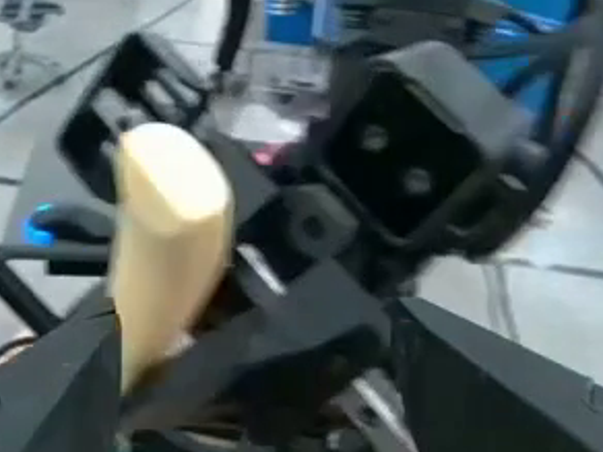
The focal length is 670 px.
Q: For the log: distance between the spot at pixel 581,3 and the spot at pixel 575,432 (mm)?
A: 727 millimeters
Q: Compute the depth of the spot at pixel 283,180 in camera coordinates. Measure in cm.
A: 22.7 centimeters
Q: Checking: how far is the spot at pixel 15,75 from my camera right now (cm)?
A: 419.4 centimeters
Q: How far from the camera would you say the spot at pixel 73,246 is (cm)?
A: 86.5 centimeters
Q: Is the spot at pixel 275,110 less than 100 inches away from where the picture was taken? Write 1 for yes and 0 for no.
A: 1
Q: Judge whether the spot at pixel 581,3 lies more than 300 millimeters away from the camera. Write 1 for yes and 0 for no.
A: 1
